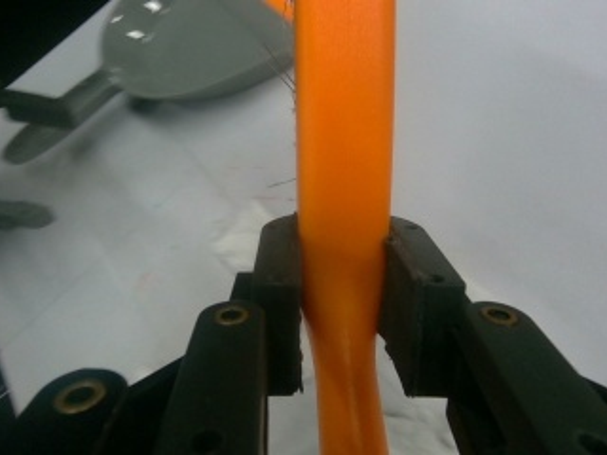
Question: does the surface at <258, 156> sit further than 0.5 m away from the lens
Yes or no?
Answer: no

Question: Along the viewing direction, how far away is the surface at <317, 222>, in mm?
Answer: I'd estimate 91 mm.

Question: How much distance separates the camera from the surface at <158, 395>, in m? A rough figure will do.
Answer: Roughly 0.07 m.

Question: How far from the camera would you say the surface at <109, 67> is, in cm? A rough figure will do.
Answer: It's roughly 32 cm from the lens.

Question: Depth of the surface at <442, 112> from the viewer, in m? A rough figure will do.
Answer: Estimated at 0.26 m.

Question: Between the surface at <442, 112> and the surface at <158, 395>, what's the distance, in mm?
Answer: Around 241 mm.

